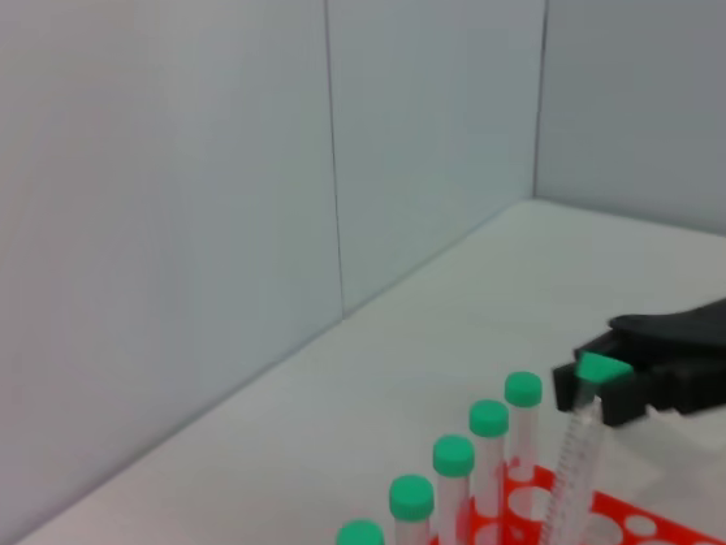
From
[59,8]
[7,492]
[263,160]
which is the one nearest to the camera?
[59,8]

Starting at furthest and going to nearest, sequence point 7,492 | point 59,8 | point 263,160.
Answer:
point 263,160, point 7,492, point 59,8

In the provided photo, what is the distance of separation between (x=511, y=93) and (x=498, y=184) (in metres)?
0.10

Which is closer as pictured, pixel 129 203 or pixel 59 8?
pixel 59 8

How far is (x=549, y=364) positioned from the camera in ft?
2.15

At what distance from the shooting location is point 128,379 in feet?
1.81

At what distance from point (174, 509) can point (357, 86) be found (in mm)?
358

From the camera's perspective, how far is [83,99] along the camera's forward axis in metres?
0.47

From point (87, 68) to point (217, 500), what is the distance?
28.6 cm

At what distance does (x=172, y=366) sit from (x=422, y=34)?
1.198 ft

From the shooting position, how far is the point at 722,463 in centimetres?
54.4

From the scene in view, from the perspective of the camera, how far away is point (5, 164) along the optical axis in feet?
1.44

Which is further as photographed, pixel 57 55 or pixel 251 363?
pixel 251 363

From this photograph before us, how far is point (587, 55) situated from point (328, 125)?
1.253 ft

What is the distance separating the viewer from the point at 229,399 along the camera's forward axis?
630 mm

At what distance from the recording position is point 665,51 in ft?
2.72

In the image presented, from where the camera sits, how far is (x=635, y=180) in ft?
2.96

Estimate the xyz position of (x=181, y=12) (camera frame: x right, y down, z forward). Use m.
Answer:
(-0.114, -0.164, 0.501)

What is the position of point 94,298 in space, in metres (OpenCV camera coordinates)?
(-0.171, 0.016, 0.509)

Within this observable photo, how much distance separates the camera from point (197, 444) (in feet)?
1.92

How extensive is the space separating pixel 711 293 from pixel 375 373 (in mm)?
341

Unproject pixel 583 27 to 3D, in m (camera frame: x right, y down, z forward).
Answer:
(0.241, -0.268, 0.867)

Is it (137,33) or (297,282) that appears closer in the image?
(137,33)
